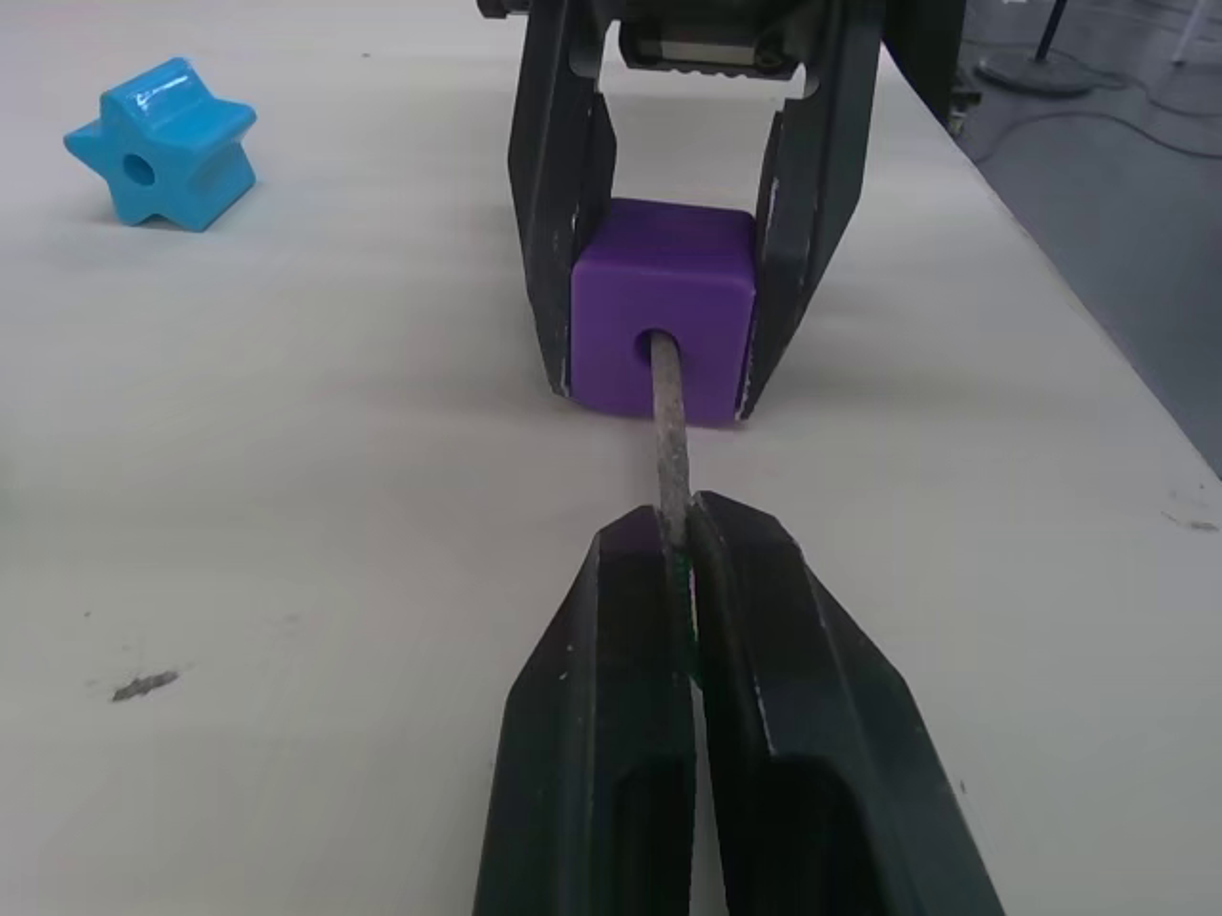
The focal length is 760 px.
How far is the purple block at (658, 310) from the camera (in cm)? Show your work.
True size ≈ 2.9 cm
Edge pixels: (571, 300), (749, 321)
Apparent size = sqrt((749 - 571)^2 + (321 - 300)^2) = 179 px
Depth = focal length * true size / apparent size = 760 * 2.9 / 179 = 12.3 cm
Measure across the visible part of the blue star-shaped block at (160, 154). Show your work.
True size ≈ 3.6 cm
Edge pixels: (113, 198), (222, 99)
Apparent size = sqrt((222 - 113)^2 + (198 - 99)^2) = 147 px
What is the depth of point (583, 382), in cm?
13.1
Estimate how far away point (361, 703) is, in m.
0.094
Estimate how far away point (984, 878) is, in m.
0.053
